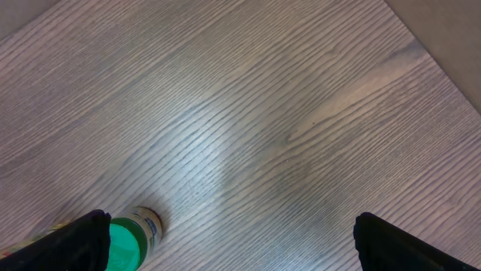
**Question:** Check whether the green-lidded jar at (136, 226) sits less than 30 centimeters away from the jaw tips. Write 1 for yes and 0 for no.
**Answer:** 1

